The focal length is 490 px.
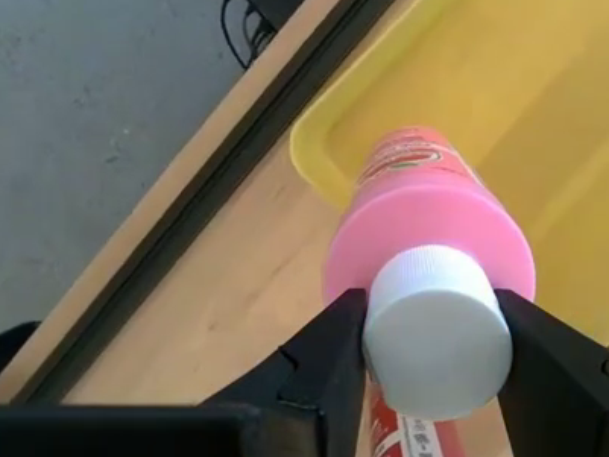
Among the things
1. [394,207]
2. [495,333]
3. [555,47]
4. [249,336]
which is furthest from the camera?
[249,336]

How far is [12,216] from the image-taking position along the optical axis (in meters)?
1.220

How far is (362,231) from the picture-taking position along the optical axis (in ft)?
0.349

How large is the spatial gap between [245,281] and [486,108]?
0.178 meters

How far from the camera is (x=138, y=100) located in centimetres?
114.6

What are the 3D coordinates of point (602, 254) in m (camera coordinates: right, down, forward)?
(0.184, 0.016, 0.281)

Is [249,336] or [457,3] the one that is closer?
[457,3]

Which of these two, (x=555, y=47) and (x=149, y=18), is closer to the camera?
(x=555, y=47)

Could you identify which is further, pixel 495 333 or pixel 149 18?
pixel 149 18

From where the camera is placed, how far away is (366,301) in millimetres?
99

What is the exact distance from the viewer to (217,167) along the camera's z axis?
290 millimetres

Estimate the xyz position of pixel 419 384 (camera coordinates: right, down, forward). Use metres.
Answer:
(0.021, 0.028, 0.086)

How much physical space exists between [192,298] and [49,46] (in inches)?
41.52

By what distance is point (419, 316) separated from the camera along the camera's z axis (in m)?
0.082

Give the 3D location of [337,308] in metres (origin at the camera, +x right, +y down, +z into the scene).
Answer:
(0.007, 0.015, 0.093)

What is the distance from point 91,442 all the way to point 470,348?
62mm

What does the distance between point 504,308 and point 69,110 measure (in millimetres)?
1240

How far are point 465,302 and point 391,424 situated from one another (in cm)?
19.5

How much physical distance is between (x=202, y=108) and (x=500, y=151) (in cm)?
94.5

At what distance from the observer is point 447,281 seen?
8.3 centimetres

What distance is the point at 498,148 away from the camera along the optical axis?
10.94 inches

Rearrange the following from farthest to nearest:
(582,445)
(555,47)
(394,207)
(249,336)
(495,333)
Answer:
(249,336)
(555,47)
(394,207)
(495,333)
(582,445)

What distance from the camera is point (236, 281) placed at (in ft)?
1.017
